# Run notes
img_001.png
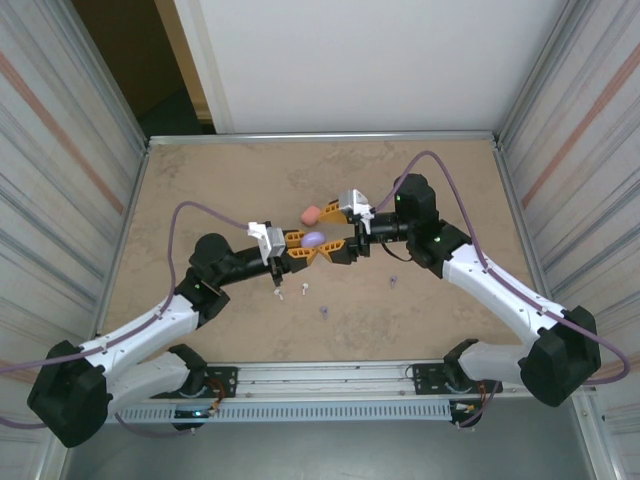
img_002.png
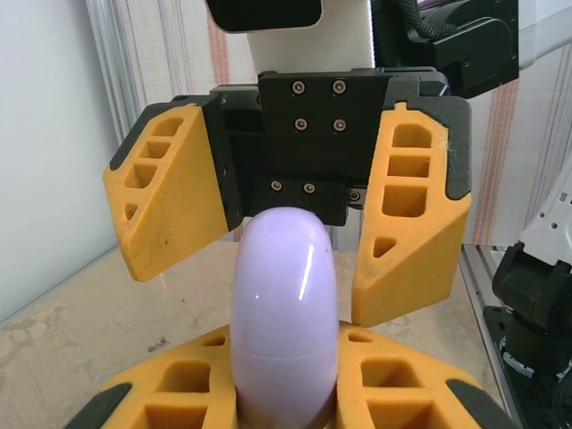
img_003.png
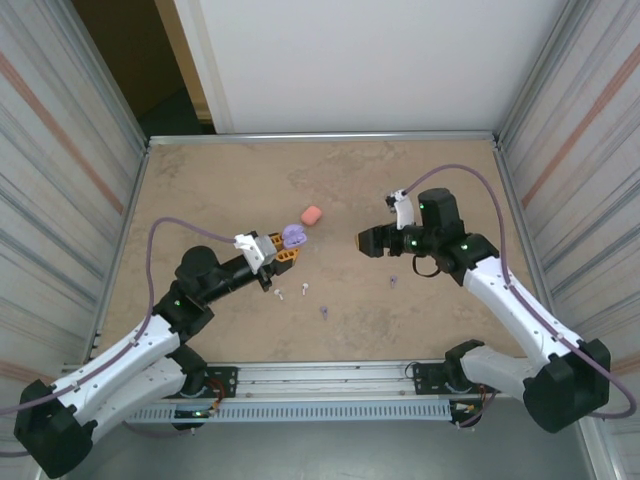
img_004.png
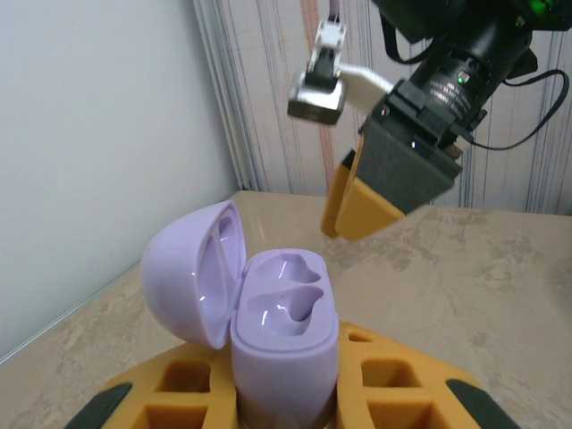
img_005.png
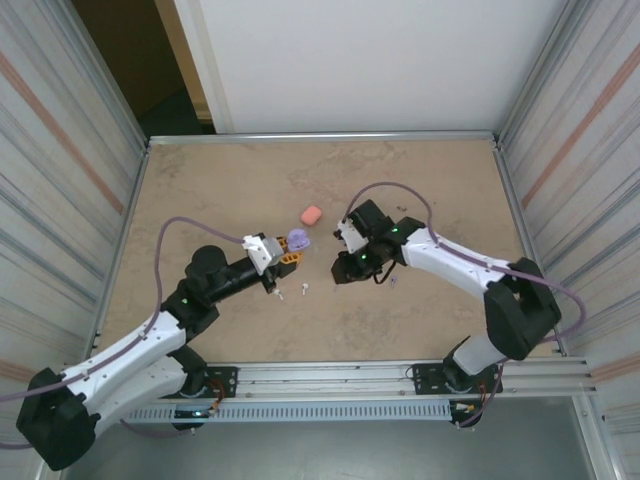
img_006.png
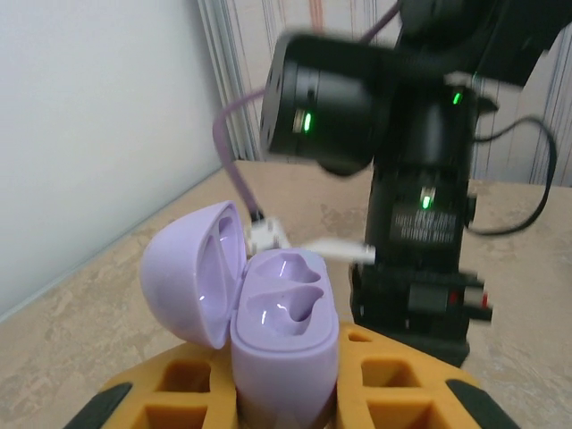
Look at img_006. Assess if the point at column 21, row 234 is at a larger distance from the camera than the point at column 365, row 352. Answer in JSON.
{"value": true}
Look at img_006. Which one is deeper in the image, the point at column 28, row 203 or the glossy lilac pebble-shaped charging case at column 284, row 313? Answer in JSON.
{"value": "point at column 28, row 203"}
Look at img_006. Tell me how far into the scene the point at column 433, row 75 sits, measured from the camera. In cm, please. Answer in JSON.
{"value_cm": 17.6}
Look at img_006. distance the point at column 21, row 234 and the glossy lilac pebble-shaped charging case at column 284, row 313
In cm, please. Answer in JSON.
{"value_cm": 68.3}
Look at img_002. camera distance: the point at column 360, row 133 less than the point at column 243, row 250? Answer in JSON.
{"value": false}
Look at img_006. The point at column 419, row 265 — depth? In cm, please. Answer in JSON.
{"value_cm": 19.3}
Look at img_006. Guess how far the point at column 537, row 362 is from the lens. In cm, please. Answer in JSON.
{"value_cm": 32.4}
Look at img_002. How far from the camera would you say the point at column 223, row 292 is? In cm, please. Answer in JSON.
{"value_cm": 60.1}
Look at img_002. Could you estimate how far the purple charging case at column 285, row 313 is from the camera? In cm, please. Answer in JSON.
{"value_cm": 5.7}
